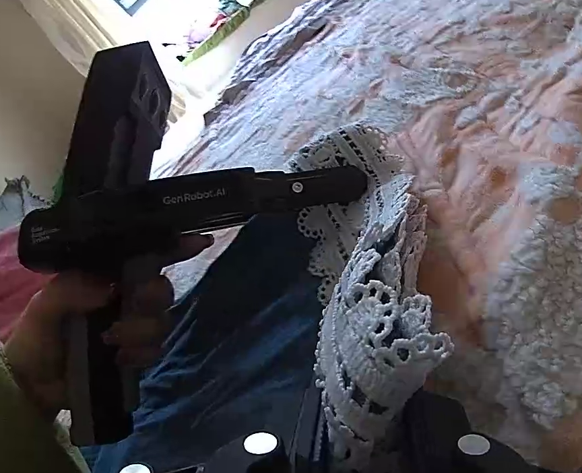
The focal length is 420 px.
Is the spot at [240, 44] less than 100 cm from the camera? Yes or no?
No.
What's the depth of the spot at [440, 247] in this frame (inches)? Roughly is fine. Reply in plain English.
The camera is separated from the spot at [440, 247] by 7 in.
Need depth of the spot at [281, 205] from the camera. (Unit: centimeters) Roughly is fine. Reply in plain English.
The distance between the lens and the spot at [281, 205] is 19 cm.
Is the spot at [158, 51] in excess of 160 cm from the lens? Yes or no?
Yes.
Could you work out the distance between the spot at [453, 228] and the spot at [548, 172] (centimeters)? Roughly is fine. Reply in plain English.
distance from the spot at [453, 228] to the spot at [548, 172] is roughly 5 cm
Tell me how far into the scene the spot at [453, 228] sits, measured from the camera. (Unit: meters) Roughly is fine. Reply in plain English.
In this image, the depth of the spot at [453, 228] is roughly 0.17 m.
